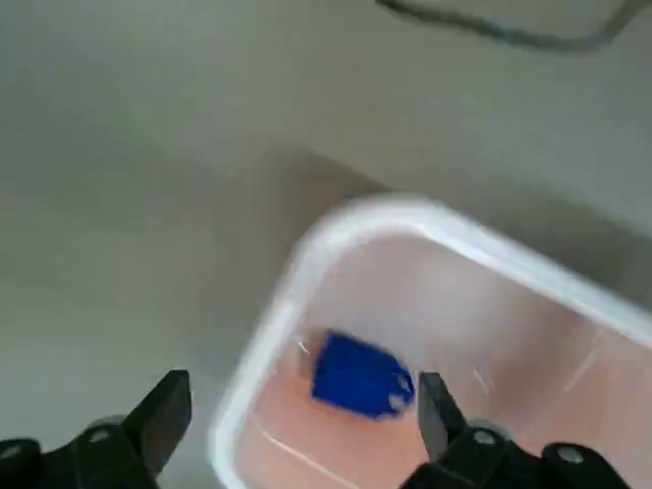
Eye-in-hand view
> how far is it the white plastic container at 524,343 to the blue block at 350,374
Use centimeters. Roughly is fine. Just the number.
17
